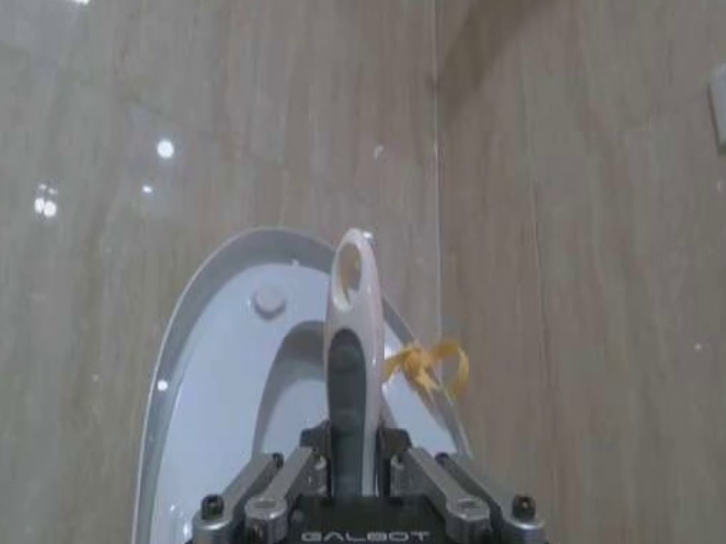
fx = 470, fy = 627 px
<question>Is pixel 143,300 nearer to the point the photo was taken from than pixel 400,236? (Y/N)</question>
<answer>Y</answer>
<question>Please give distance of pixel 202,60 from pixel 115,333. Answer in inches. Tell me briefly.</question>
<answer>They're about 16.5 inches apart.</answer>
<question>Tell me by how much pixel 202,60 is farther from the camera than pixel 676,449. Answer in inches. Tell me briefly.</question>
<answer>It's 7.1 inches farther away.</answer>
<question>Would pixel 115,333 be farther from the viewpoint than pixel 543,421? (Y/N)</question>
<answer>N</answer>
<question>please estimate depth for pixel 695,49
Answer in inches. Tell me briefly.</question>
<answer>Close to 30.0 inches.</answer>
